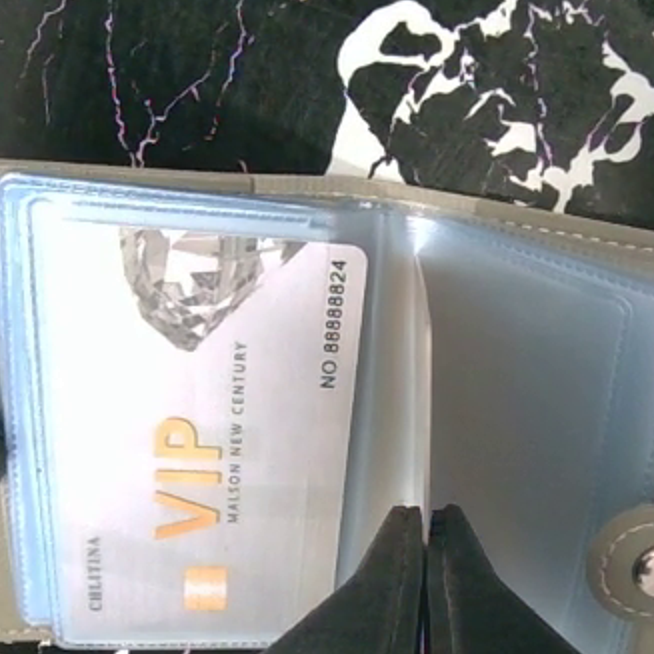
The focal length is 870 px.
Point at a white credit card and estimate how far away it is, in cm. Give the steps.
Pixel: (197, 323)
Opposite edges: (45, 423), (351, 423)
Span in pixels = 351 - 45 = 306 px
Real span ≈ 5.7 cm
Depth = focal length · real span / span in pixels = 870 · 5.7 / 306 = 16.2 cm
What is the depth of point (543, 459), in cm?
16.3
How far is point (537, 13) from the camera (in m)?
0.142
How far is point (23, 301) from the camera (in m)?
0.152
